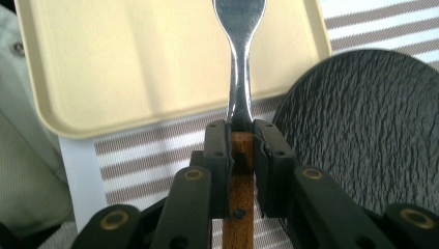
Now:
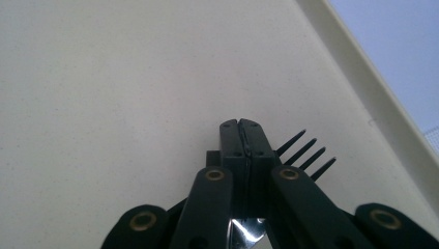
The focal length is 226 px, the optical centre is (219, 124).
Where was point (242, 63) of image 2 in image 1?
out of view
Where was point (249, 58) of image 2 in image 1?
out of view
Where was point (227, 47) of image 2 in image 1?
out of view
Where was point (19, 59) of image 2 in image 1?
out of view
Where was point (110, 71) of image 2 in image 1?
out of view
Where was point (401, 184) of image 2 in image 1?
[306, 24]
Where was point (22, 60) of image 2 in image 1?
out of view
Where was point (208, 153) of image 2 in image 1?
on the gripper
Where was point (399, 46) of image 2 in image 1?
out of view
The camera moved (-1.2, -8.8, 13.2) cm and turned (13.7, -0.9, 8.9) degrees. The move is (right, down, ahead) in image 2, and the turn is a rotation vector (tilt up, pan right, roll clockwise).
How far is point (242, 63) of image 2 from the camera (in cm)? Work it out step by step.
Match in image 1: out of view, so can't triangulate
Estimated depth ≈ 13.3 cm
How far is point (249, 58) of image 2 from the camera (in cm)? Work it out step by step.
Match in image 1: out of view, so can't triangulate
Estimated depth ≈ 13.4 cm
